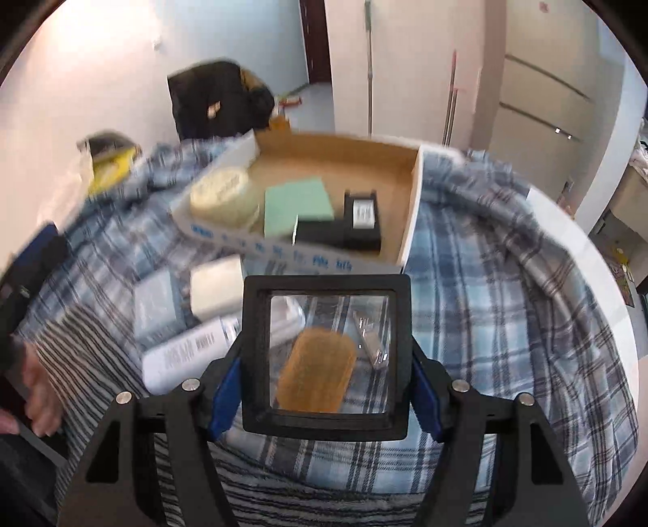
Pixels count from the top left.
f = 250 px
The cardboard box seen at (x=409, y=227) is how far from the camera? Approx. 18 cm
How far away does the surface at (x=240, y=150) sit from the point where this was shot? Approx. 31 cm
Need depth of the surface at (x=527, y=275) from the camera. Approx. 18 cm
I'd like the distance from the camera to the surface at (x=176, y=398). Approx. 6 cm
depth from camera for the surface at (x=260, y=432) Approx. 9 cm
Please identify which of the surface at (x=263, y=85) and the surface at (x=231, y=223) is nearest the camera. The surface at (x=231, y=223)
